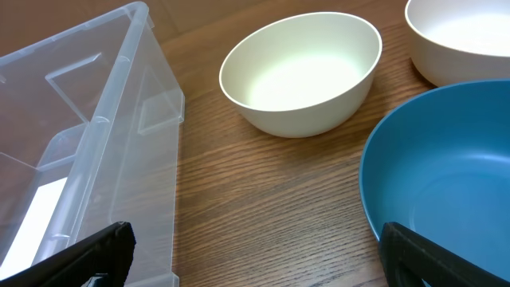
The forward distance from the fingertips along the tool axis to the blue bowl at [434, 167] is 11.4 centimetres.
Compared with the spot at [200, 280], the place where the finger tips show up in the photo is higher.
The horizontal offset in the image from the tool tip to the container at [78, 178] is 9.6 centimetres left.
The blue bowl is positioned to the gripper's right.
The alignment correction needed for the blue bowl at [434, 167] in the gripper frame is 15.1 centimetres right and 3.6 centimetres down.
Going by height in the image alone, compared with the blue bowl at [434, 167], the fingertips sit lower.
